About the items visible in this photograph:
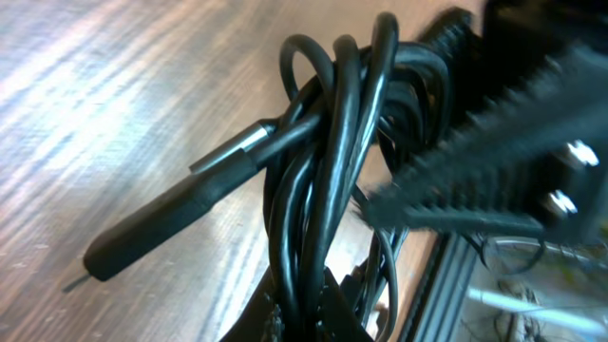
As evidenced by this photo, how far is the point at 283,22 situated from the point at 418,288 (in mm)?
293

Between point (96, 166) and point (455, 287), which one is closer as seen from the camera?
point (96, 166)

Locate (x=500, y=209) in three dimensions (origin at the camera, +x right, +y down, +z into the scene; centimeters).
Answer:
(7.1, 1.4, 11.2)

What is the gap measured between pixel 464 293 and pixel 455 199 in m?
0.291

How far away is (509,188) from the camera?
0.107 meters

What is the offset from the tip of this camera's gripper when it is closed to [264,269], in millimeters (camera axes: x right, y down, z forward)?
(-30, 42, 144)

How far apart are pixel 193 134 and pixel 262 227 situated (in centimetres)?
8.6

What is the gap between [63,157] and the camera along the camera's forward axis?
6.97 inches

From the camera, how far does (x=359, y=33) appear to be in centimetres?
30.1

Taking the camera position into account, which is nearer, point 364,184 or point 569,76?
point 569,76

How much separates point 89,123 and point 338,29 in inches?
8.57

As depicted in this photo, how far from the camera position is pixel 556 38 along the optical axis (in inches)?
3.92

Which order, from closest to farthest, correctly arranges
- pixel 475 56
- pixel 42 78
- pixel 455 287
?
pixel 475 56, pixel 42 78, pixel 455 287

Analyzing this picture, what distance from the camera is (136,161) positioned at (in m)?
0.197

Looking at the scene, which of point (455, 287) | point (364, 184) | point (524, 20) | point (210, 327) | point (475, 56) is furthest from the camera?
point (455, 287)

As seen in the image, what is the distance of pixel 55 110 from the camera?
0.176 meters

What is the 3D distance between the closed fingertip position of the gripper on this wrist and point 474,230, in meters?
0.068

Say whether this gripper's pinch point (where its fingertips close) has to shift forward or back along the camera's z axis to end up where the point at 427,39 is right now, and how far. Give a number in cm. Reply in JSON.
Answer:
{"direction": "forward", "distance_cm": 4.5}

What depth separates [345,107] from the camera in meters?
0.066

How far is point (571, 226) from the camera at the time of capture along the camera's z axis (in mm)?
105

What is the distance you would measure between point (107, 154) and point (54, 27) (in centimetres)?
7.8

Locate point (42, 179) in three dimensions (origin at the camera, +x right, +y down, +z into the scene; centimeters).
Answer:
(-14.8, 0.4, 17.2)

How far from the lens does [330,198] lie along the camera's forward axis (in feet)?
0.222

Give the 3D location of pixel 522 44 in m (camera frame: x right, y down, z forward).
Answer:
(0.081, -0.048, 0.114)

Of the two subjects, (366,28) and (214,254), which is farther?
(366,28)

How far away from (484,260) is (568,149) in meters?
0.320

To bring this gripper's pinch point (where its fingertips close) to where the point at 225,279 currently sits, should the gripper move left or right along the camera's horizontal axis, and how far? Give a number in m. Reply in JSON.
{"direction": "left", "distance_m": 0.057}
